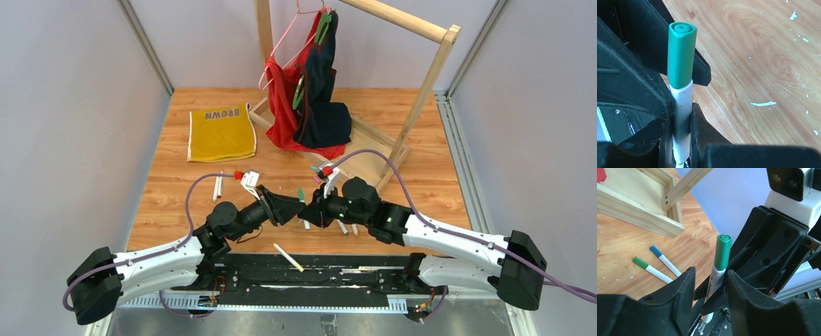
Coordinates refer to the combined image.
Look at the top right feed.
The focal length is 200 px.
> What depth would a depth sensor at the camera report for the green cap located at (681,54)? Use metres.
0.086
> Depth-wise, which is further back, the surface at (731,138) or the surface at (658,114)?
surface at (731,138)
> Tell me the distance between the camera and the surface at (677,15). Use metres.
0.387
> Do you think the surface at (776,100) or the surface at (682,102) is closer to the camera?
surface at (682,102)
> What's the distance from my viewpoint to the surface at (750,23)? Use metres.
0.326
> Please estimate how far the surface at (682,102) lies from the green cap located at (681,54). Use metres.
0.031
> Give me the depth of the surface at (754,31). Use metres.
0.321
